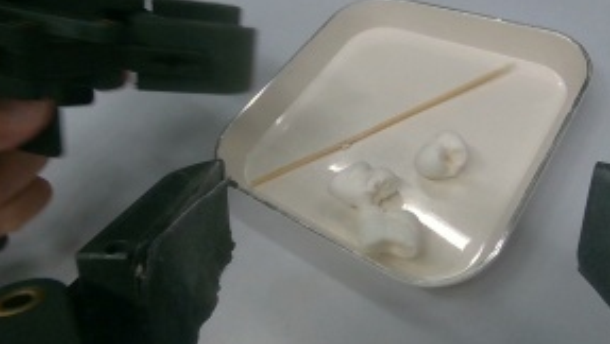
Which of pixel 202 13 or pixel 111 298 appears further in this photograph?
pixel 202 13

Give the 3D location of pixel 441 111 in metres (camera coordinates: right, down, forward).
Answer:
(0.071, -0.031, 0.232)

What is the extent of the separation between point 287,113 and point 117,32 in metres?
0.12

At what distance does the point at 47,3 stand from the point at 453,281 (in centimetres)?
18.6

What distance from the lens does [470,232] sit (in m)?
0.19

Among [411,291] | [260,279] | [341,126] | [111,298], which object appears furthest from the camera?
[341,126]

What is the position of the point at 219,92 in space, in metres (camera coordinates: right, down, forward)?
(-0.033, -0.032, 0.188)

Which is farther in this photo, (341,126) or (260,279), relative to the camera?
(341,126)

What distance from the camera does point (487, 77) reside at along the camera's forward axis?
23.5cm

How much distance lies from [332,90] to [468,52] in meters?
0.08

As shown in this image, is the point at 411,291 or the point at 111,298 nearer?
the point at 111,298

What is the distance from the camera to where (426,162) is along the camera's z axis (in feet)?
0.68

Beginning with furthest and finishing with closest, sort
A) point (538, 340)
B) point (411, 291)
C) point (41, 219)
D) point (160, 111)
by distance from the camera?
point (160, 111)
point (41, 219)
point (411, 291)
point (538, 340)

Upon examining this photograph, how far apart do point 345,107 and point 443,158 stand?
0.233ft

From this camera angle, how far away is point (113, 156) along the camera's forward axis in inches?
11.59

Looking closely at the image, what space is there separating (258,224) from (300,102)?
0.259 feet

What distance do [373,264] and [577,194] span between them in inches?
3.65

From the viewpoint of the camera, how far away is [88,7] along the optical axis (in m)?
0.19

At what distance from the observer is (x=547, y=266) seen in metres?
0.17

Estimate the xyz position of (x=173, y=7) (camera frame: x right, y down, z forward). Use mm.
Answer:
(-53, -67, 193)

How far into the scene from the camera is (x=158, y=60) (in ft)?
0.58

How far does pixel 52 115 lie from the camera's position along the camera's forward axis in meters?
0.18

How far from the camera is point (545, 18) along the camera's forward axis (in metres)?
0.25
